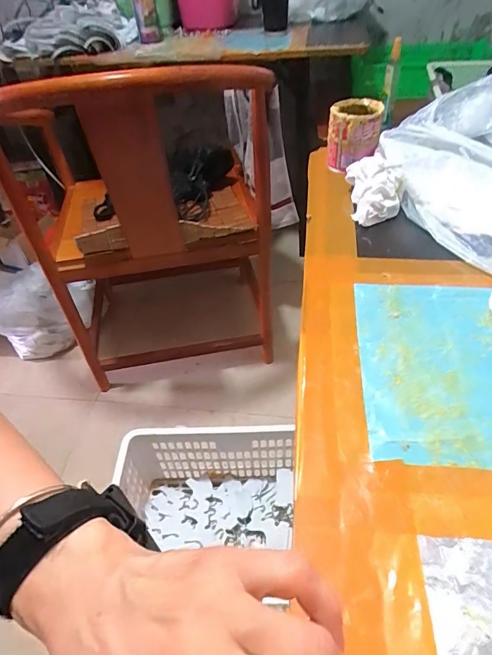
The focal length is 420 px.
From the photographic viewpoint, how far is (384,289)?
0.38 meters

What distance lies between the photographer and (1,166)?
2.522ft

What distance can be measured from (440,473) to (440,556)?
48 mm

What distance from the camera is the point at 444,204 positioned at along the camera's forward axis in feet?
1.40

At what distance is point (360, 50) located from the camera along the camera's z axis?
43.74 inches

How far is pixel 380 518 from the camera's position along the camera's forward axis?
0.24 metres

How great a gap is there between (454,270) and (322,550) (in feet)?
0.91

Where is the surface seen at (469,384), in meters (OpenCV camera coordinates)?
(0.159, 0.040, 0.298)

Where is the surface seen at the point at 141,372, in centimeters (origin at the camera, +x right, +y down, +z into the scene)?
(-31.3, 13.6, 124.9)

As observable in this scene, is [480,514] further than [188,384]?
No

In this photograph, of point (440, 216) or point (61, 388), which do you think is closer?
point (440, 216)

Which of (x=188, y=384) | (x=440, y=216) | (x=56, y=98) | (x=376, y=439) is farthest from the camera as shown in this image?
(x=188, y=384)

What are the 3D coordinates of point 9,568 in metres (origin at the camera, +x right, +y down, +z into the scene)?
(-0.112, 0.114, 0.198)

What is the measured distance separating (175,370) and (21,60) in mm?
1170

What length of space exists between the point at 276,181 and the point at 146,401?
2.305ft

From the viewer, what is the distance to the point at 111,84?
638mm

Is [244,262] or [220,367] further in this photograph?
[244,262]

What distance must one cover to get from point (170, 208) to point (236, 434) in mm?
785

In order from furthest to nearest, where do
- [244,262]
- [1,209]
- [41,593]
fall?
[1,209]
[244,262]
[41,593]

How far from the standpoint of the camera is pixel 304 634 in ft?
0.51

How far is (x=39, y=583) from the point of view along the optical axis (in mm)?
196

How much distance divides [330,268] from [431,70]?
3.594ft

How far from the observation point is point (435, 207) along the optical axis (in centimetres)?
43.2
